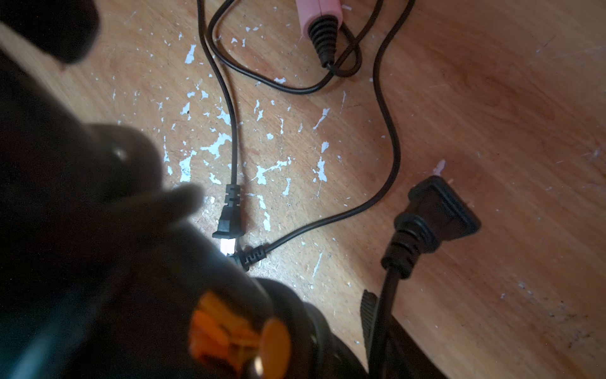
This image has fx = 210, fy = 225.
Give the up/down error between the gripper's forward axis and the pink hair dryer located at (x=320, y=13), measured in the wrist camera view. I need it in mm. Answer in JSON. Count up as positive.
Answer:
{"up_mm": 124}
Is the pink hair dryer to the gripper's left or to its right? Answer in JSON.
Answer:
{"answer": "right"}
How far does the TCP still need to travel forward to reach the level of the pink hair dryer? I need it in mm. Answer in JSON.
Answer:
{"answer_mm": 133}
